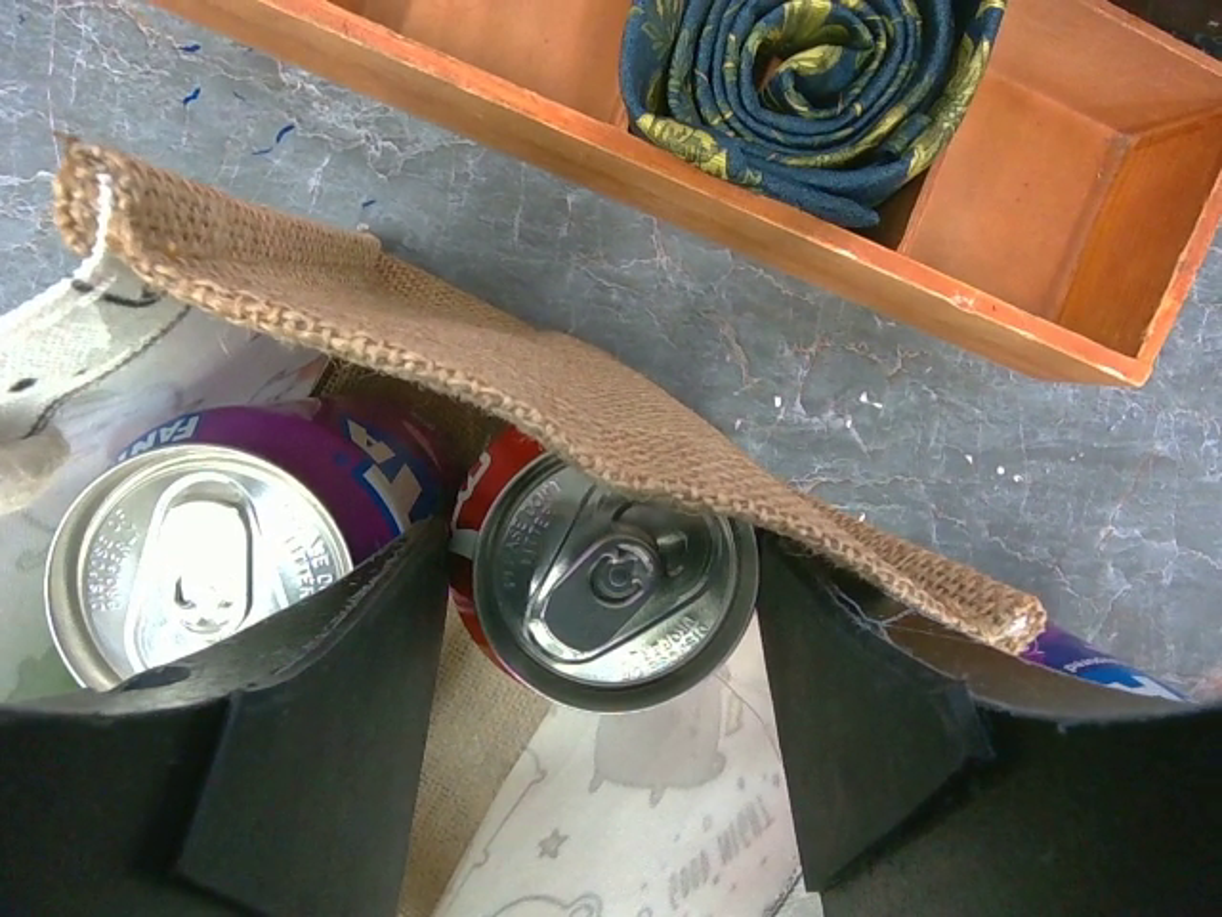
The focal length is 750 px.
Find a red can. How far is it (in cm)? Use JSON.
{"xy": [608, 600], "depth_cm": 13.9}
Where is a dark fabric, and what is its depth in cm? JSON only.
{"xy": [816, 104], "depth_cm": 21.2}
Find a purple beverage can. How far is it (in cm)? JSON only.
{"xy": [235, 511], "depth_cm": 12.3}
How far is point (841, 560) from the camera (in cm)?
11.1
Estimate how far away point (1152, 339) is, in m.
0.218
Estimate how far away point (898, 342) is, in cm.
25.8
